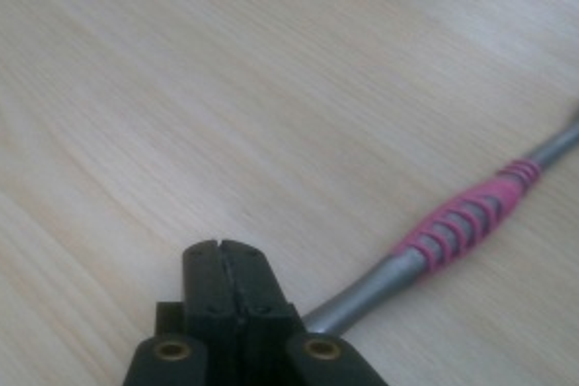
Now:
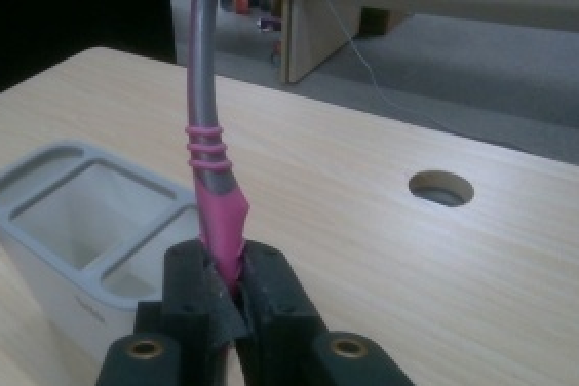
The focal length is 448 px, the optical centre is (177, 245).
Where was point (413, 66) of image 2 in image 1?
out of view
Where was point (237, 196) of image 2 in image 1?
moved
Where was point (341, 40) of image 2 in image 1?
out of view
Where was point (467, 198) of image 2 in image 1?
out of view
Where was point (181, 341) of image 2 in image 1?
on the gripper
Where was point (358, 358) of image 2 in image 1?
on the gripper
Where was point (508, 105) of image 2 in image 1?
out of view
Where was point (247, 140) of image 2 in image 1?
out of view
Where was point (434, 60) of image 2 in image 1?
out of view
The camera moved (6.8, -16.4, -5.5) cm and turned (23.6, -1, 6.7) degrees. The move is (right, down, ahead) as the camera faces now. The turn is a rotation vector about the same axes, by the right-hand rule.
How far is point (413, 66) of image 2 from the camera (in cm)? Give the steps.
In image 1: out of view, so can't triangulate
Depth ~ 189.0 cm
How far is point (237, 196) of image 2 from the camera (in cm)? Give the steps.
In image 1: it moved, so can't triangulate
Depth ~ 9.6 cm
